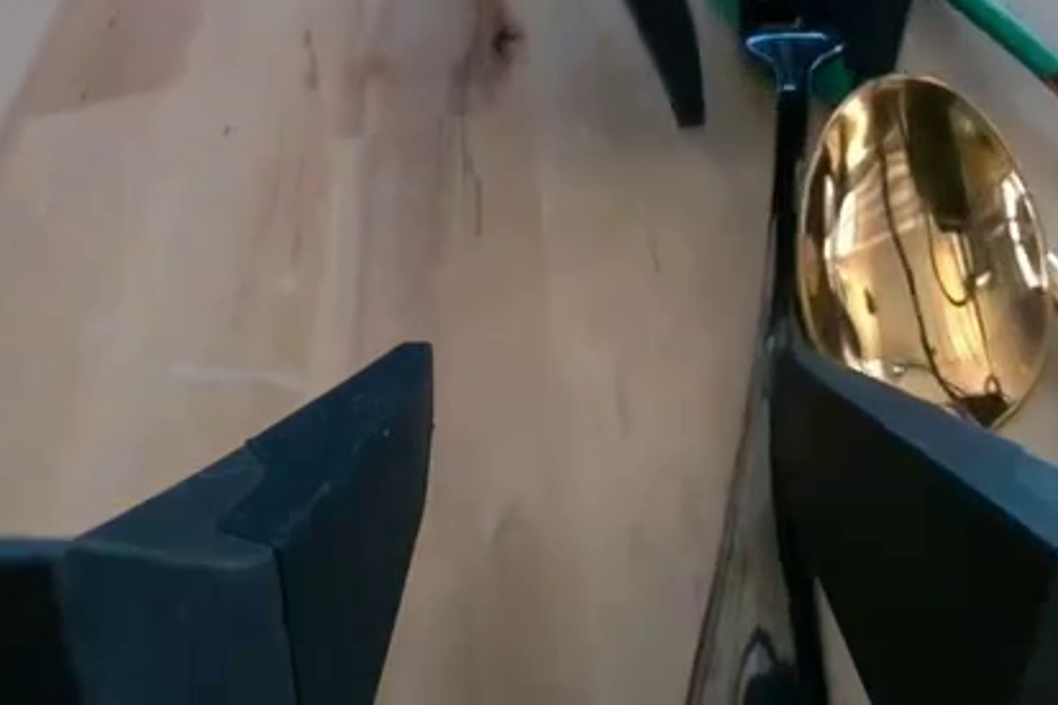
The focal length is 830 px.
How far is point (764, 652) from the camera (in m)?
0.106
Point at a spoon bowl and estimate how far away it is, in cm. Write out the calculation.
Pixel: (926, 270)
Edges: (800, 243), (1043, 256)
Apparent span = sqrt((1043 - 800)^2 + (256 - 243)^2) = 243 px
Actual span: about 3.4 cm
Depth = focal length * actual span / apparent span = 830 * 3.4 / 243 = 11.6 cm
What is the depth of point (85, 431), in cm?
14.9
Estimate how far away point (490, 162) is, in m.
0.168
